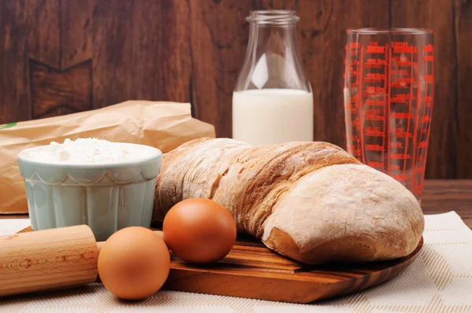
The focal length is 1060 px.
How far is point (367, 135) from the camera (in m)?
0.878
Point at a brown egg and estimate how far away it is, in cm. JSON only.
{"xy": [134, 263], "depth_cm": 67.2}
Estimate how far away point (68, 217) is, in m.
0.767
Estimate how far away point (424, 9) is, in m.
1.086
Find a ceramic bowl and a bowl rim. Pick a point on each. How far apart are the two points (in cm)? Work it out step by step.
Ceramic bowl: pixel (90, 192), depth ≈ 76.2 cm
Bowl rim: pixel (90, 164), depth ≈ 75.3 cm
Offset in the image plane ≈ 2.0 cm
Depth offset = 76.2 - 75.3 = 0.9 cm
Distance = √(offset in the image plane² + depth offset²) = √(2.0² + 0.9²) = 2.2 cm
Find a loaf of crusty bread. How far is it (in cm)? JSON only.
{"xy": [296, 197], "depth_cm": 72.9}
